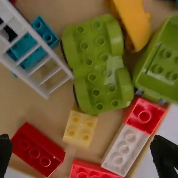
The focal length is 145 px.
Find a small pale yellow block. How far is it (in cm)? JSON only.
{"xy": [80, 128], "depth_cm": 16.7}
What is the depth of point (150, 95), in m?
0.16
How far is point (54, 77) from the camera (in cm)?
18.0
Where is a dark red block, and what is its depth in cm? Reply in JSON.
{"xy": [38, 150], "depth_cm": 17.2}
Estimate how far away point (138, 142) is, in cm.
17.4
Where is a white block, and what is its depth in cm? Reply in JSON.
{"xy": [120, 150], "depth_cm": 17.4}
